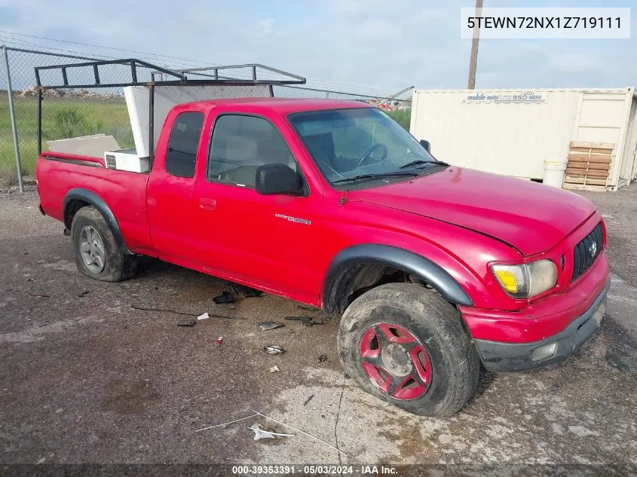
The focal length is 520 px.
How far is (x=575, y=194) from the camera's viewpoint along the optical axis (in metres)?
3.91

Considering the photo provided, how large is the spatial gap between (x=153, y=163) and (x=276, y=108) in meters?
1.32

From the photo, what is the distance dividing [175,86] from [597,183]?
39.1 ft

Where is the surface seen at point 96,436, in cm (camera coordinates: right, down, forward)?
(-125, 112, 294)

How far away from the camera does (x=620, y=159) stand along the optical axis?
43.5ft

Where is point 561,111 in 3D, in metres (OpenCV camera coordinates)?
(6.39, -3.32, 13.67)

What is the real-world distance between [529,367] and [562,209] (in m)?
1.11

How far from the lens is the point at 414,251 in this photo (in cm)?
296

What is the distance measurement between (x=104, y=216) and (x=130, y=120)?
0.95 m

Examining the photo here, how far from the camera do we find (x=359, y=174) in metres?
3.66

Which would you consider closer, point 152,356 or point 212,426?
point 212,426

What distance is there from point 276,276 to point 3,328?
2411mm

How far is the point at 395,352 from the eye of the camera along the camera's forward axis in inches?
126

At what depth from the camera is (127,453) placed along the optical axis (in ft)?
9.22

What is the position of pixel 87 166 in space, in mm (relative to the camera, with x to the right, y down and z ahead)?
(-2275, -711, 5121)

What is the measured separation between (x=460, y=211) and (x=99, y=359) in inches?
109

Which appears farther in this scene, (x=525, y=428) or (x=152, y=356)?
(x=152, y=356)

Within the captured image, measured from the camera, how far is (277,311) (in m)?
4.68

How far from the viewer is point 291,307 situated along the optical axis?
4.78 meters

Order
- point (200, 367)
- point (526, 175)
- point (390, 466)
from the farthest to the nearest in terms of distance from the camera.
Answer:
point (526, 175) > point (200, 367) > point (390, 466)

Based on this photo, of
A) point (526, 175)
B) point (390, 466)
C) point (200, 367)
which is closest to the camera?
point (390, 466)

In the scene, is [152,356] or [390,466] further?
[152,356]

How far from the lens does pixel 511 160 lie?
47.9ft
